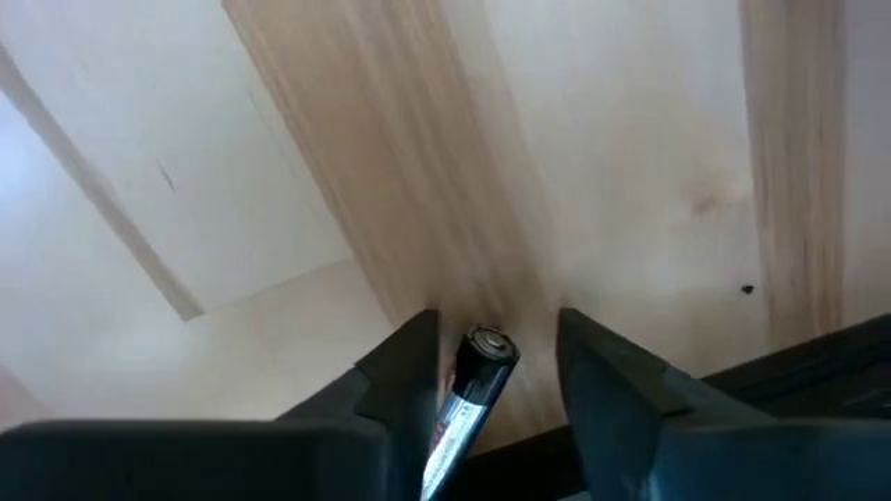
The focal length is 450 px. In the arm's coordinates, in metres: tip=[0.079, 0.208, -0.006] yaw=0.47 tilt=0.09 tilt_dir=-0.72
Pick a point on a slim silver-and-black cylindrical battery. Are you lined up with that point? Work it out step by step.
Slim silver-and-black cylindrical battery: at (487, 356)
Going straight down, the gripper lands at: (496, 329)
Error right in the image ~ -0.003 m
Error up in the image ~ 0.000 m
Image right, in the arm's axes = (cos(yaw), sin(yaw)) = (cos(0.47), sin(0.47)) = (0.892, 0.453)
Image up, in the arm's axes = (-sin(yaw), cos(yaw)) = (-0.453, 0.892)
Move = error right * image right + error up * image up = -0.003 * (0.892, 0.453) + 0.000 * (-0.453, 0.892) = (-0.003, -0.001) m
Target = tip + move = (0.079, 0.208) + (-0.003, -0.001) = (0.076, 0.207) m
Length of the move = sqrt((-0.003)**2 + (-0.001)**2) = 0.003 m
Lined up (within 0.02 m)? 0.003 < 0.02, so yes
